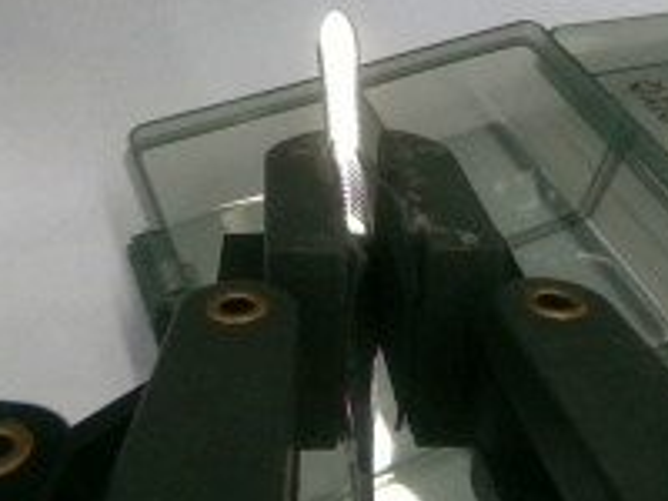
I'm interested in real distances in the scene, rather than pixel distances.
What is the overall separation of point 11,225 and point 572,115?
176 mm

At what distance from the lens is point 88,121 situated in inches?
9.74

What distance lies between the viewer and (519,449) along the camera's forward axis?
2.87 inches

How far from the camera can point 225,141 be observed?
0.203m

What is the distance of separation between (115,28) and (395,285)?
0.233 m

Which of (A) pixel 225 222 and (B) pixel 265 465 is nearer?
(B) pixel 265 465

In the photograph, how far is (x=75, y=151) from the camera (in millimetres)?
239

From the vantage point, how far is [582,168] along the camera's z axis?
226 millimetres

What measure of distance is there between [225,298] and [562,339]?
33 millimetres

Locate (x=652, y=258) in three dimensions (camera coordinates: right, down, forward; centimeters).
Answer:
(9.2, 0.2, 21.4)

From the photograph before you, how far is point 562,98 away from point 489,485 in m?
0.170

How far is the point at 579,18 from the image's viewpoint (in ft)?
0.972

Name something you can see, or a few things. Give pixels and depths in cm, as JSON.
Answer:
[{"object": "thin bright strip", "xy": [342, 91], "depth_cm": 10.3}]

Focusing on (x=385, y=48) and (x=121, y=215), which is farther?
(x=385, y=48)

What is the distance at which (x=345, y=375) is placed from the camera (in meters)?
0.085

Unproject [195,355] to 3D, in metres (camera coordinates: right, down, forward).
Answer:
(-0.013, 0.010, 0.067)

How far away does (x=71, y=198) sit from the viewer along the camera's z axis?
227 millimetres
